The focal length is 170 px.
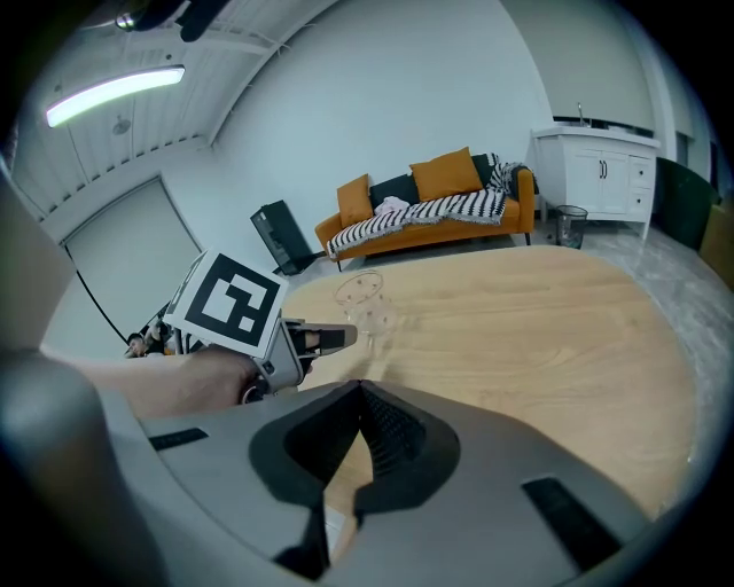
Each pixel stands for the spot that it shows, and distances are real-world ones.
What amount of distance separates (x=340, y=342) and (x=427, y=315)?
16.5 centimetres

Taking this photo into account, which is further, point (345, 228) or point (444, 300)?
point (345, 228)

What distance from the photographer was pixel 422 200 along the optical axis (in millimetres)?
1307

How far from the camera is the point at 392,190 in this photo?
150.4 cm

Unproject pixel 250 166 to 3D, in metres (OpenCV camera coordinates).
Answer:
(-1.622, -1.887, 1.884)

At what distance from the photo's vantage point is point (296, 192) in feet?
6.45

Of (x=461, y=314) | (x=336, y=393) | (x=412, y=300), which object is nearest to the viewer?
(x=336, y=393)

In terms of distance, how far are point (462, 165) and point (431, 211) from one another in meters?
0.56

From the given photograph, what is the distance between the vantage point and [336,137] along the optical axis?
138.0 cm

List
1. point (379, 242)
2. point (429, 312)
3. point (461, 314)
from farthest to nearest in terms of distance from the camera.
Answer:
point (379, 242) → point (429, 312) → point (461, 314)

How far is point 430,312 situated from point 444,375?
118mm

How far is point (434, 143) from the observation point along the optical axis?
1.16 m

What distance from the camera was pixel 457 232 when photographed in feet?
3.36

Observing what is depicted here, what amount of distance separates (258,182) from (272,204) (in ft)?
1.80

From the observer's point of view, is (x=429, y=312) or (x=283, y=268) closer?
(x=429, y=312)

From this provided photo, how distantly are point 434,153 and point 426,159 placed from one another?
9.6cm

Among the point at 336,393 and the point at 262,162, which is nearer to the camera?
the point at 336,393

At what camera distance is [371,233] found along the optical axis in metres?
1.31

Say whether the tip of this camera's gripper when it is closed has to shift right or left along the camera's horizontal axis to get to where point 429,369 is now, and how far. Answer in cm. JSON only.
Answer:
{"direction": "right", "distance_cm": 9.5}

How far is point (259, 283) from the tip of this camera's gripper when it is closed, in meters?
0.10

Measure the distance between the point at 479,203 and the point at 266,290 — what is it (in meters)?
1.26

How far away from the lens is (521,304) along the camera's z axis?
8.50 inches

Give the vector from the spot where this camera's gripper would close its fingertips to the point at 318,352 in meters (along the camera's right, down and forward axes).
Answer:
(-0.040, 0.005, 0.069)

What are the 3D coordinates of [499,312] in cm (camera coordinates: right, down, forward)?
(21.0, 2.3, 22.6)

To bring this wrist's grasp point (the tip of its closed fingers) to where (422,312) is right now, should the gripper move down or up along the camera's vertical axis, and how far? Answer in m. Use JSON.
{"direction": "up", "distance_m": 0.026}

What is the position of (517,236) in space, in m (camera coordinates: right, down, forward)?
(1.248, -0.490, 1.081)

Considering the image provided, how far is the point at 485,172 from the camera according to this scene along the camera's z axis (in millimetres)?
1073
